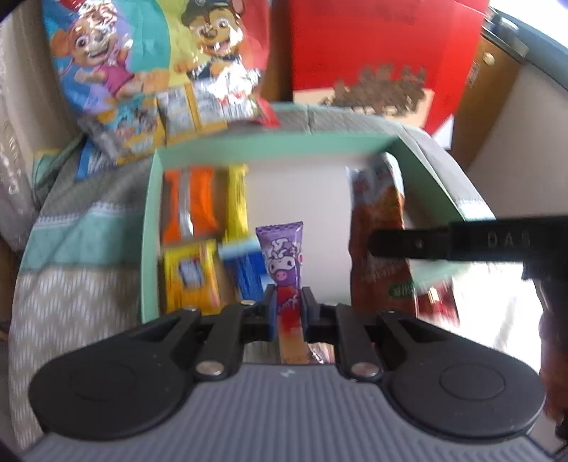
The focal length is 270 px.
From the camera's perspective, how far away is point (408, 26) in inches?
14.48

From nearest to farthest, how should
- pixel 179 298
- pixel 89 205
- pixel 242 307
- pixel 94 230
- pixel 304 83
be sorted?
pixel 242 307, pixel 179 298, pixel 94 230, pixel 89 205, pixel 304 83

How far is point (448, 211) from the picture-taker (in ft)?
1.05

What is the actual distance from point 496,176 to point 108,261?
1.51 metres

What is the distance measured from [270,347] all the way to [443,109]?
2.424 ft

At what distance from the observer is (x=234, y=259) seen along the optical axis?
0.903 feet

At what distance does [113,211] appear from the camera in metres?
0.30

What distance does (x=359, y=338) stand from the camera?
74 mm

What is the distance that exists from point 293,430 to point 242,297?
0.21 metres

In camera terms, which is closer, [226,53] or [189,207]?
[189,207]

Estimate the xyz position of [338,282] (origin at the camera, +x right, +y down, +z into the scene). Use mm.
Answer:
(57, 60, 283)

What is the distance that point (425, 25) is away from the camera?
36.3 cm

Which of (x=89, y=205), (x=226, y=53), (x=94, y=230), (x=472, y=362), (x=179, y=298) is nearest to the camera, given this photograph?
(x=472, y=362)

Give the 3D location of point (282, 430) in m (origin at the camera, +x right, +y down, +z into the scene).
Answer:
(-0.001, 0.040, 0.041)

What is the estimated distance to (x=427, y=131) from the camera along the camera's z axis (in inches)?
25.21

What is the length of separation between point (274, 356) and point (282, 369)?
0.619 feet

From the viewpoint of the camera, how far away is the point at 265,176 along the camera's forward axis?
1.216 ft

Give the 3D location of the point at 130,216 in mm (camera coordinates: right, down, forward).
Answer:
(-203, -15, 302)

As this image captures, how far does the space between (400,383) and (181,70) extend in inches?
16.90

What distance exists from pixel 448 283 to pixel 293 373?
0.934 ft

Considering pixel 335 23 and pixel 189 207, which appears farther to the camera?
pixel 335 23

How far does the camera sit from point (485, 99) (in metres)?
0.81

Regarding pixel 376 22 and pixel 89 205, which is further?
pixel 376 22
